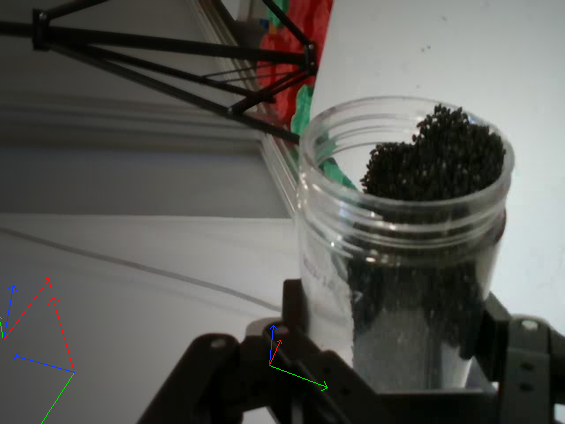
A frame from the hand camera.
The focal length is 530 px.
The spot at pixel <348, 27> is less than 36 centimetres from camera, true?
no

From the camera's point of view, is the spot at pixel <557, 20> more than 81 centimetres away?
no

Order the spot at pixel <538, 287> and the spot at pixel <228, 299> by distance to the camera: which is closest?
the spot at pixel <538, 287>

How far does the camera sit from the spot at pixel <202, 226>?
90.8 centimetres

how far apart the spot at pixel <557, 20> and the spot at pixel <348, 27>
36.0 centimetres

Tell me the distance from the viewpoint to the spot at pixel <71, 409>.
59.0 centimetres

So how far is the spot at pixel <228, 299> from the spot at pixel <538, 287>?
46.5 centimetres

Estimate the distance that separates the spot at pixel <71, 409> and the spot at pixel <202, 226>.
38.3 centimetres

